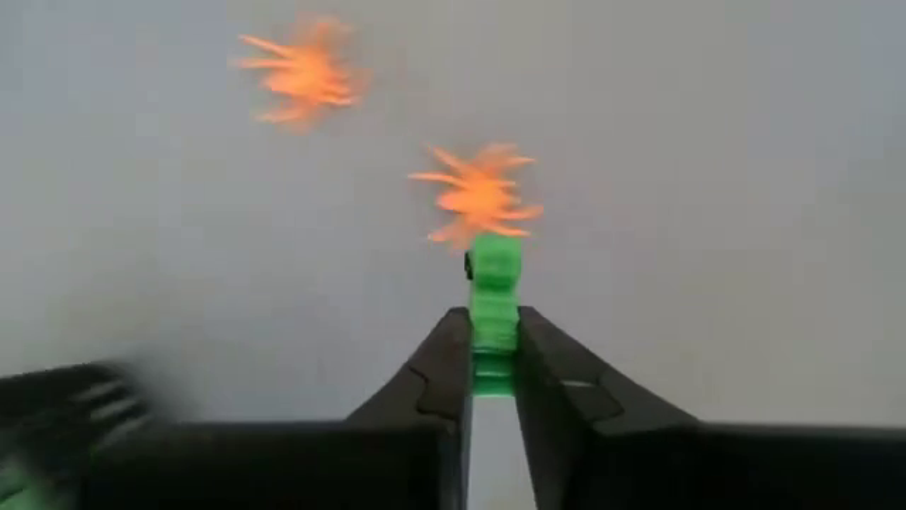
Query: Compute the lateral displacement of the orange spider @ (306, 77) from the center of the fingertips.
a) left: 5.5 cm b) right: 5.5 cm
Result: a
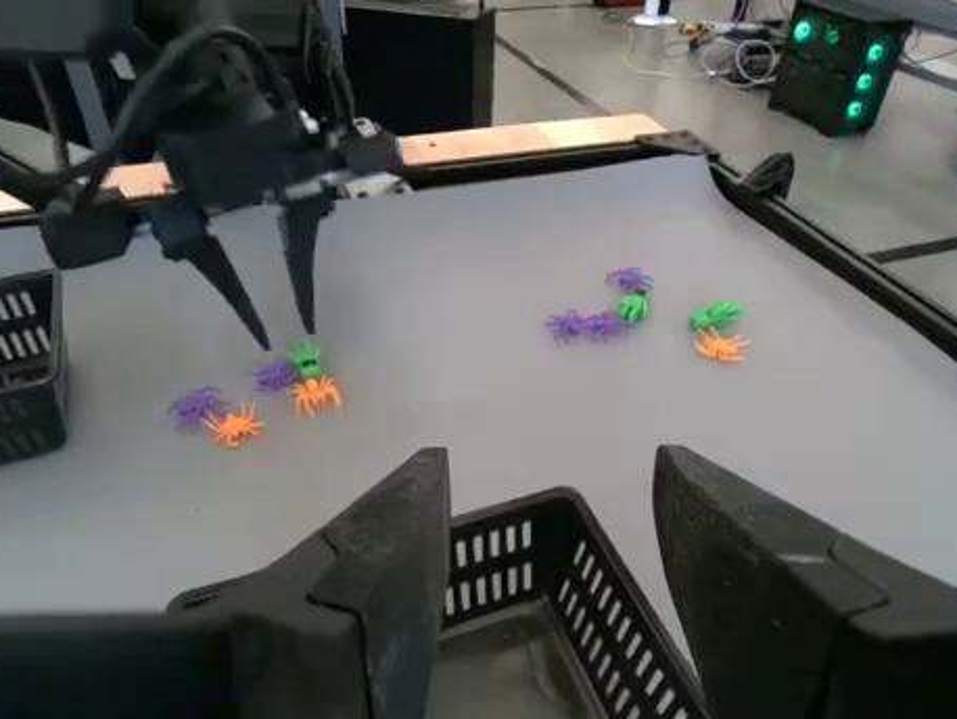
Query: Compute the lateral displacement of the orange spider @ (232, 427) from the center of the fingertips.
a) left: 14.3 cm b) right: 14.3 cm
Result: a
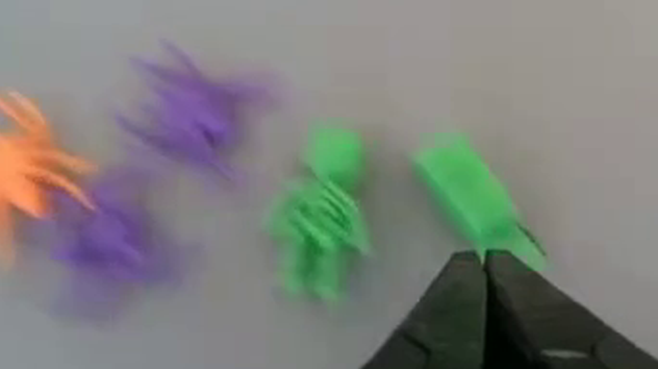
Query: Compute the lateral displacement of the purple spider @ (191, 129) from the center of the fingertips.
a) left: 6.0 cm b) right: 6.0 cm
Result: a
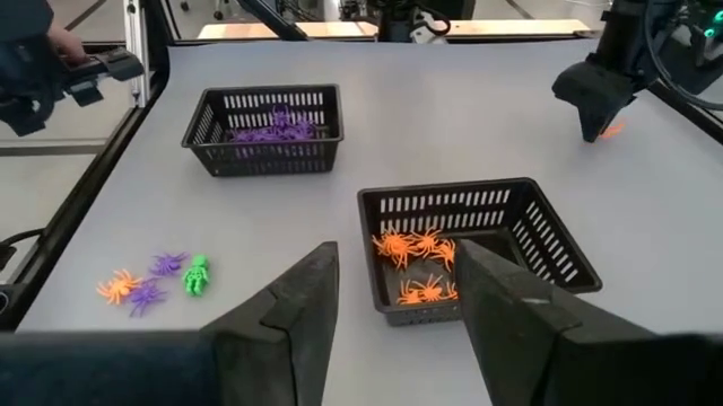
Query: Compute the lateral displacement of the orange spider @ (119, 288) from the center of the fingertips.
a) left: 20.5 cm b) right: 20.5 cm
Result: a
